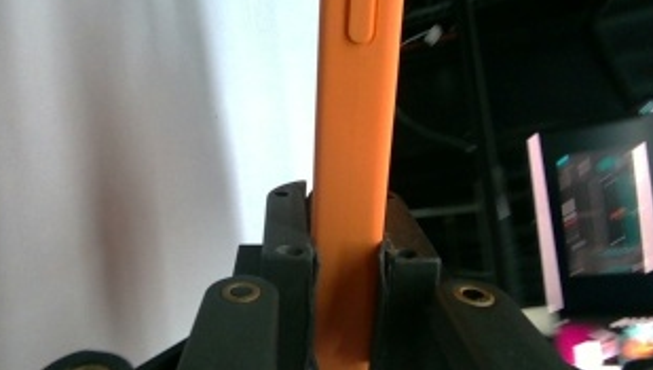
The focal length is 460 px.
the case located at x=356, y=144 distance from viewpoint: 8 centimeters
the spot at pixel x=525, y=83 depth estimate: 136 centimeters
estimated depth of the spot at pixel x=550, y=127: 132 centimeters
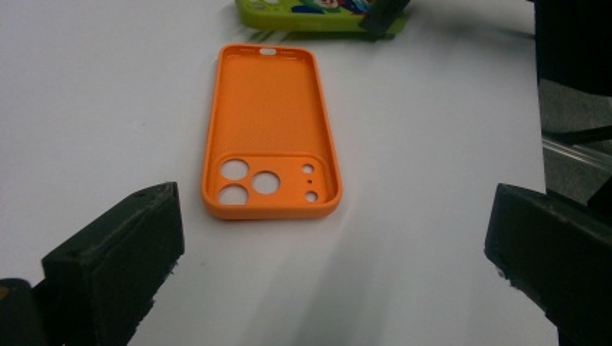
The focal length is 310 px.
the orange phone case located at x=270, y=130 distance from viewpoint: 21 centimeters
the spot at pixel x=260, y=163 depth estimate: 19 centimeters
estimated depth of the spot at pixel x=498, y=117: 25 centimeters
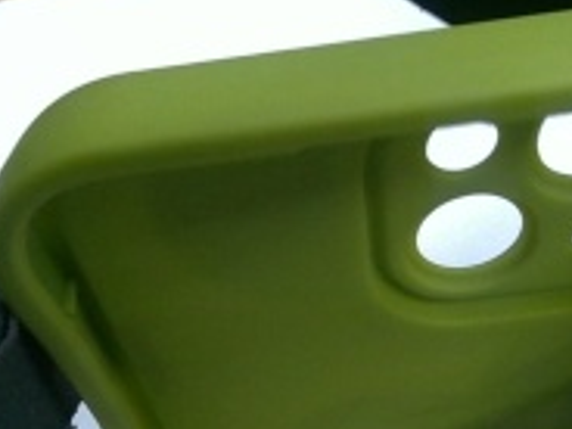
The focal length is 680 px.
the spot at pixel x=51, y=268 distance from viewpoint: 7 centimeters
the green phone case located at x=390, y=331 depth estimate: 8 centimeters
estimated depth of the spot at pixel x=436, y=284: 8 centimeters
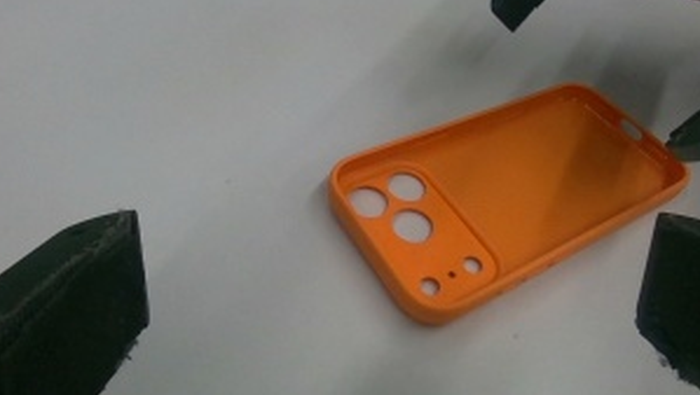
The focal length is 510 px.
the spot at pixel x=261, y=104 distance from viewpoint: 24 centimeters
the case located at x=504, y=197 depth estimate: 22 centimeters
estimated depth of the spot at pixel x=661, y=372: 17 centimeters
